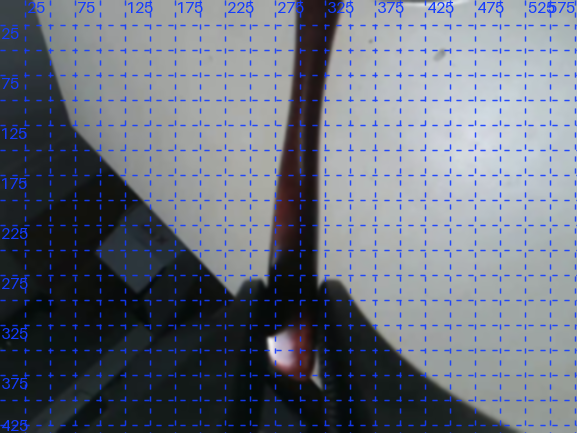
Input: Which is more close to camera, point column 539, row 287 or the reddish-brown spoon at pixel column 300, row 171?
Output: the reddish-brown spoon at pixel column 300, row 171
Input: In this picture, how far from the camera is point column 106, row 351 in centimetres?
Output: 191.3 centimetres
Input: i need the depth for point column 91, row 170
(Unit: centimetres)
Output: 146.4 centimetres
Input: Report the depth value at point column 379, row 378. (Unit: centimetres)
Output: 7.3 centimetres
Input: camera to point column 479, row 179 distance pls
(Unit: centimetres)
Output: 20.7 centimetres
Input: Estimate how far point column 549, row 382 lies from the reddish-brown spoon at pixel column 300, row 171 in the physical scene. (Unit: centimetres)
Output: 23.7 centimetres
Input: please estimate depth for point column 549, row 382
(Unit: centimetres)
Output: 25.8 centimetres
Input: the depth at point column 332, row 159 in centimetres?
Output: 27.5 centimetres
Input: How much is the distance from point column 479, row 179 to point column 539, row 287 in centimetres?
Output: 6.5 centimetres
